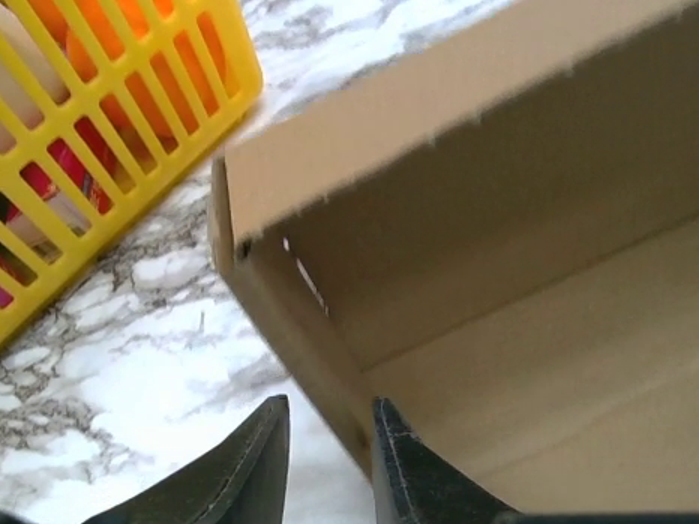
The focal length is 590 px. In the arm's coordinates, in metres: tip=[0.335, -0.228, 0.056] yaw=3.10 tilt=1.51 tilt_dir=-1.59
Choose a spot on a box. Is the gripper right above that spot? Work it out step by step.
Box: at (549, 233)
Spot straight below the gripper: (329, 411)
Offset right in the image ≈ 0.063 m
Offset up in the image ≈ 0.056 m
Image right, in the arm's axes = (cos(yaw), sin(yaw)) = (cos(3.10), sin(3.10)) = (-0.999, 0.042)
Image up, in the arm's axes = (-sin(yaw), cos(yaw)) = (-0.042, -0.999)
Move = offset right × image right + offset up × image up = 0.063 × (-0.999, 0.042) + 0.056 × (-0.042, -0.999) = (-0.065, -0.053) m
Goal = tip + move = (0.335, -0.228) + (-0.065, -0.053) = (0.270, -0.281) m
Distance to move = √((-0.065)² + (-0.053)²) = 0.084 m
Lined up (within 0.02 m)? 0.084 ≥ 0.02, so no
